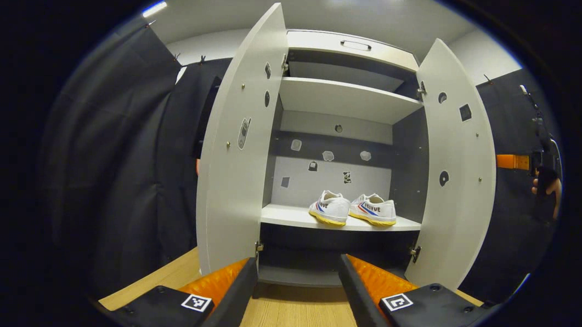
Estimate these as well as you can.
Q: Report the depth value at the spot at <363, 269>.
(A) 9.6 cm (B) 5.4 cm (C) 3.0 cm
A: A
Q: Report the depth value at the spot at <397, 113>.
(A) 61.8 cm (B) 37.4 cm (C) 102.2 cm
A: A
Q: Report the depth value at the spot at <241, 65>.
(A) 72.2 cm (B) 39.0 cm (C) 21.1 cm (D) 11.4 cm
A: C
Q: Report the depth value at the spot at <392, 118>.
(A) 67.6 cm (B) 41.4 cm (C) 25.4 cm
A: A
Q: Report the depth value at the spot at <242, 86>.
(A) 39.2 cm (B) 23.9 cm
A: B
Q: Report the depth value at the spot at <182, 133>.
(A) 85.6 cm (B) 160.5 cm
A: A
